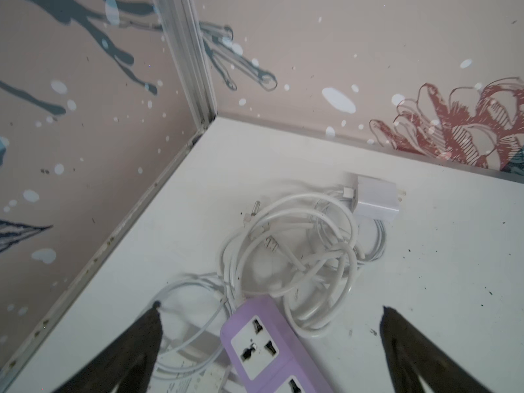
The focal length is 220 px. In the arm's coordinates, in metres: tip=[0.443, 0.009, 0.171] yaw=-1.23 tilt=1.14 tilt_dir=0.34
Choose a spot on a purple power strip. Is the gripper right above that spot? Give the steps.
Purple power strip: at (273, 363)
Spot straight below the gripper: (270, 347)
Offset right in the image ≈ 0.002 m
Offset up in the image ≈ -0.010 m
Image right, in the arm's axes = (cos(yaw), sin(yaw)) = (cos(-1.23), sin(-1.23)) = (0.334, -0.942)
Image up, in the arm's axes = (-sin(yaw), cos(yaw)) = (0.942, 0.334)
Move = offset right * image right + offset up * image up = 0.002 * (0.334, -0.942) + (-0.010) * (0.942, 0.334) = (-0.009, -0.005) m
Target = tip + move = (0.443, 0.009) + (-0.009, -0.005) = (0.434, 0.004) m
Length of the move = sqrt((-0.009)^2 + (-0.005)^2) = 0.010 m
Lined up (within 0.02 m)? 0.010 < 0.02, so yes
